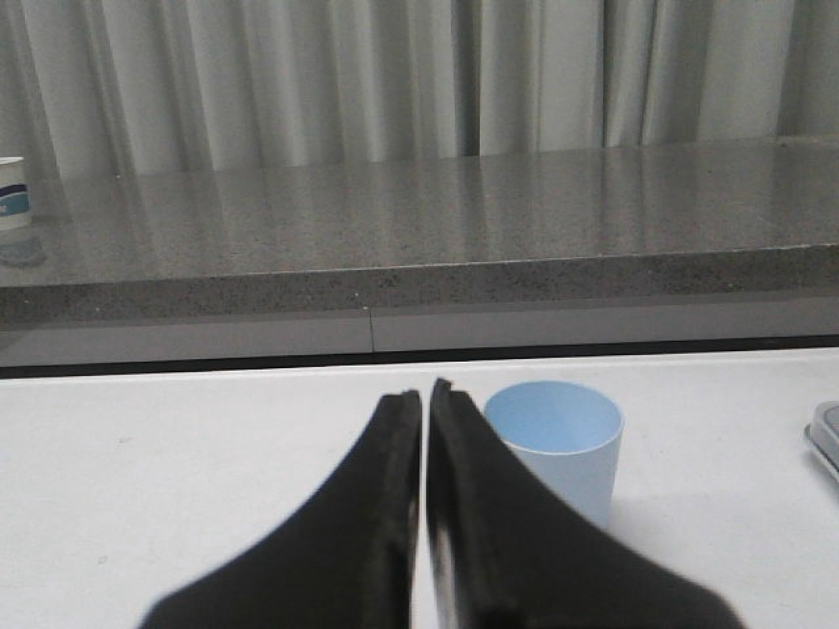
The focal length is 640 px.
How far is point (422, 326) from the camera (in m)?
0.59
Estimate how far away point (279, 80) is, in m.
1.13
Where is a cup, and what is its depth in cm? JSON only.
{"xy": [16, 215], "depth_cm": 82.8}
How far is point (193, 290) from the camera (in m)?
0.59
